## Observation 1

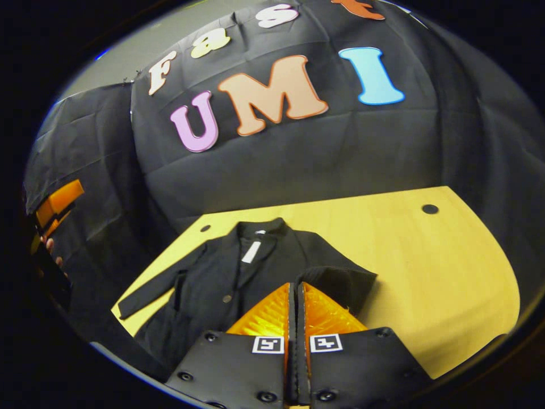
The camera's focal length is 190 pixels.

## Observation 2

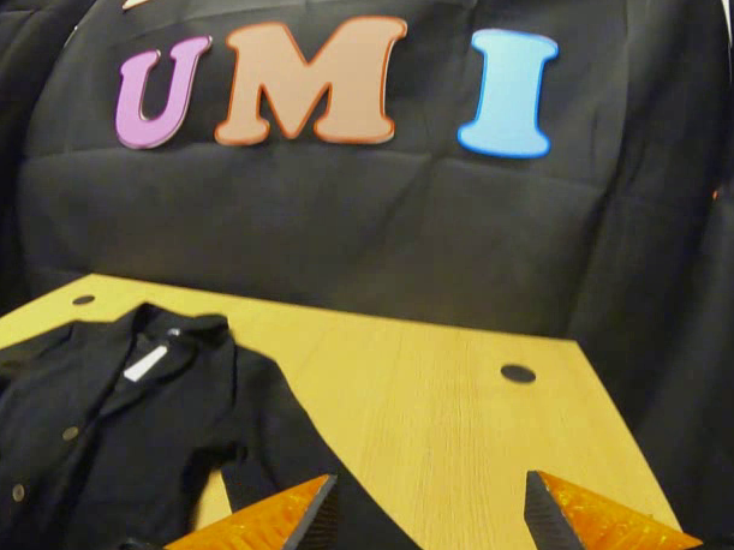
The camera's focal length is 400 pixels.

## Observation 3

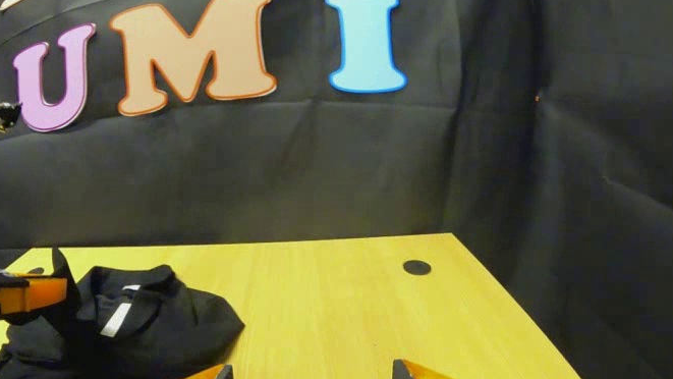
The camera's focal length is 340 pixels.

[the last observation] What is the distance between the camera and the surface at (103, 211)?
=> 68.2 cm.
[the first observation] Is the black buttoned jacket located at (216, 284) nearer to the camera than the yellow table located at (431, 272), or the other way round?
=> The yellow table.
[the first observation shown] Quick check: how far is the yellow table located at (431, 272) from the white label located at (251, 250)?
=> 46.5 cm.
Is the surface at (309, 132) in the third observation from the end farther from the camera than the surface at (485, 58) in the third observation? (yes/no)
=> No.
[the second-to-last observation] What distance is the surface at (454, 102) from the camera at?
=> 67.0 cm.
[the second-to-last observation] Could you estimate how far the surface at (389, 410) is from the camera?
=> 42.6 cm.
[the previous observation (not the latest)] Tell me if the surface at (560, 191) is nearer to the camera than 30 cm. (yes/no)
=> No.
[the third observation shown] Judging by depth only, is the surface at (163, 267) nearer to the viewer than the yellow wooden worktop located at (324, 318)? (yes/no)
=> No.
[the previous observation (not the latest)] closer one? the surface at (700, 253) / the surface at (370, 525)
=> The surface at (370, 525).
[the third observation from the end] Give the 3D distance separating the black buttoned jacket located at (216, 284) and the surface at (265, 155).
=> 55.7 cm.
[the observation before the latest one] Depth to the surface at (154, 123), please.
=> 76.1 cm.
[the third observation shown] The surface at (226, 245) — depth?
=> 69.7 cm.
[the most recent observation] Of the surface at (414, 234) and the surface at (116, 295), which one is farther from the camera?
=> The surface at (414, 234).
